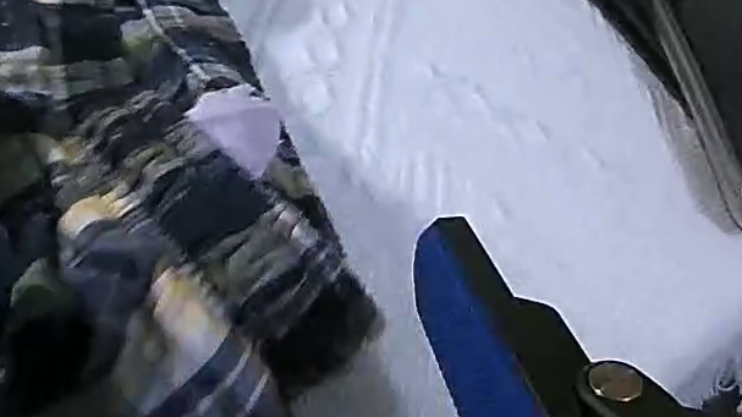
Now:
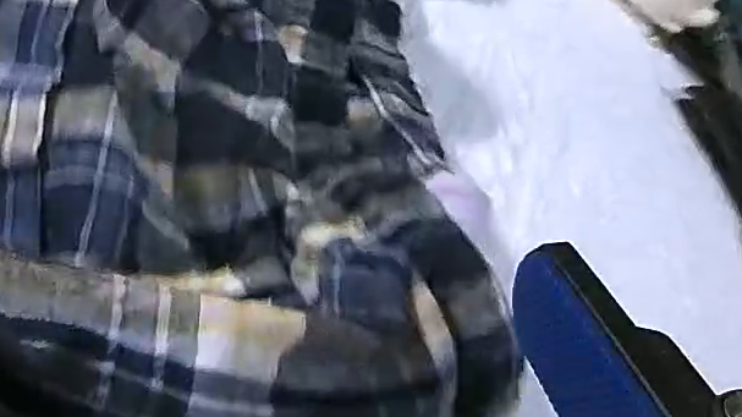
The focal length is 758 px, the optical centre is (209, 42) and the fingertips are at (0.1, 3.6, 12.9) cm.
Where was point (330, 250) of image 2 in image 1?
[80, 240]
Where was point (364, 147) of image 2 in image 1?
[142, 75]
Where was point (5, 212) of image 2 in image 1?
out of view
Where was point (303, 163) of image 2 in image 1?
[74, 111]
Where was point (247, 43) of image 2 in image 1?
out of view
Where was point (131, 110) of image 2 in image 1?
out of view
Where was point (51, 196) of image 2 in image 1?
out of view
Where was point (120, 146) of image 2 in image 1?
out of view
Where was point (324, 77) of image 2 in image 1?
[90, 10]
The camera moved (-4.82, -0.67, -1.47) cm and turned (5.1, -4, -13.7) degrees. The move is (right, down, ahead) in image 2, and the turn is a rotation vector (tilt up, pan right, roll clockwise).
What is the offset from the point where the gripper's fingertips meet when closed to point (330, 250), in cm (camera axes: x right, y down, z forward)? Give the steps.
Same point in image 1: (80, 240)
Lens distortion: small
Without the rotation = (80, 240) rotated by (-5.1, 4, 13.7) degrees = (79, 280)
Shift in x = 79 - 330 = -251 px
Pixels from centre = 79 - 209 = -130 px
Depth = (focal length * move right - pixels from centre * move ahead) / shift = (758 * (-4.82) - (-130) * (-1.47)) / (-251) = (-3653.56 - 191.1) / (-251) = -3844.66 / (-251) = 15.3 cm
Right of the camera = (x - centre x) * depth / focal length = (330 - 209) * 15.3 / 758 = 2.4 cm
Down from the camera = (y - centre y) * depth / focal length = (250 - 42) * 15.3 / 758 = 4.2 cm
From the fingertips = (right, down, depth) - fingertips = (2.4, 4.2, 15.3) - (0.1, 3.6, 12.9) = (2.3, 0.6, 2.4) cm
Between the fingers? no
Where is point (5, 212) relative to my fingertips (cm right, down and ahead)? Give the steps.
Same point in image 1: out of view, so can't triangulate
Estimated depth ≈ 14.1 cm
Right of the camera ≈ -4.0 cm
Down from the camera ≈ 3.3 cm
From the fingertips = (right, down, depth) - fingertips = (-4.0, 3.3, 14.1) - (0.1, 3.6, 12.9) = (-4.1, -0.3, 1.2) cm
Between the fingers? maybe
